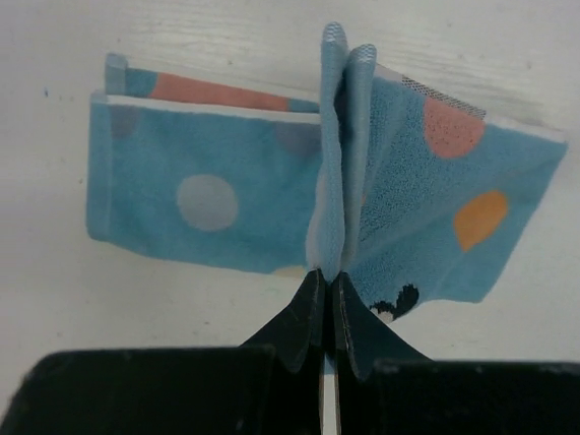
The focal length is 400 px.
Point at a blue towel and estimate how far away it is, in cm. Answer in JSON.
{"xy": [197, 188], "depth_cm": 28.6}
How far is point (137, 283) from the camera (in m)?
0.322
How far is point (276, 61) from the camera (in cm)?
26.1
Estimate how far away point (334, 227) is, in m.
0.132
